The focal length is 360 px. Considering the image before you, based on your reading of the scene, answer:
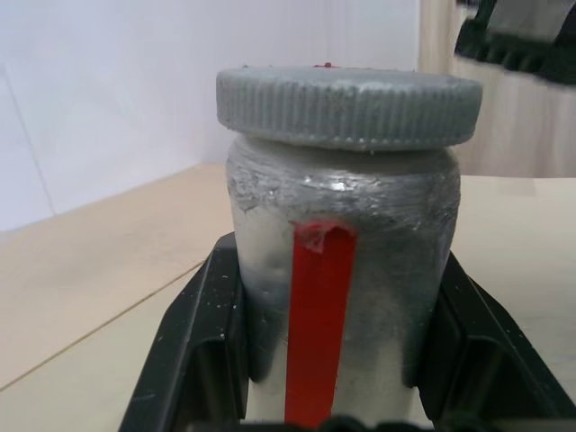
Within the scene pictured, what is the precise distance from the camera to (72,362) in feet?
0.824

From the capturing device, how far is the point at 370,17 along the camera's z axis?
2.711 ft

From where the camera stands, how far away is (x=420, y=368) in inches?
2.82

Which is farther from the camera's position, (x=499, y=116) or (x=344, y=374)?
(x=499, y=116)

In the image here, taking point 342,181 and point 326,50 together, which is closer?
point 342,181

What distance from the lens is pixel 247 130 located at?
5.8cm

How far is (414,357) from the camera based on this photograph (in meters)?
0.069

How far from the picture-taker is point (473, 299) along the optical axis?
66 mm

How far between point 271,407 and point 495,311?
1.90 inches

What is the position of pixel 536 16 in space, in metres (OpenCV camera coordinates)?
(0.055, -0.044, 0.078)

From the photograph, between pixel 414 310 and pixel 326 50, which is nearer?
pixel 414 310

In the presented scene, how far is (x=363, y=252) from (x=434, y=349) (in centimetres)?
2.7

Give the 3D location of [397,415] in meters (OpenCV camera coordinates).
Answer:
(0.023, 0.043, 0.075)

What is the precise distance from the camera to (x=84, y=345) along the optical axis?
0.267 m

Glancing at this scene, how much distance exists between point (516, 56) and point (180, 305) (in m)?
0.094

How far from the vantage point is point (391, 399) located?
0.233 ft

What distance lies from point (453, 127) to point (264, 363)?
5.5 centimetres
